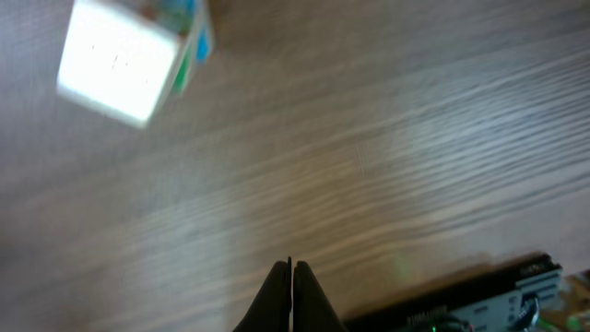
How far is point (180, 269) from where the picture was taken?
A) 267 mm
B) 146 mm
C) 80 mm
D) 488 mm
A
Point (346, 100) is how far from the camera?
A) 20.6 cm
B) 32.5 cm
A
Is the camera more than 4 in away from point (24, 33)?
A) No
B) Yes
B
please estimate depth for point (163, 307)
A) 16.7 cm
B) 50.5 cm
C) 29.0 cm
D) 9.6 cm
C
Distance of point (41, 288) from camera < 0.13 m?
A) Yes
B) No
B
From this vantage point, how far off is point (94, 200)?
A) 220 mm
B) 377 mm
A
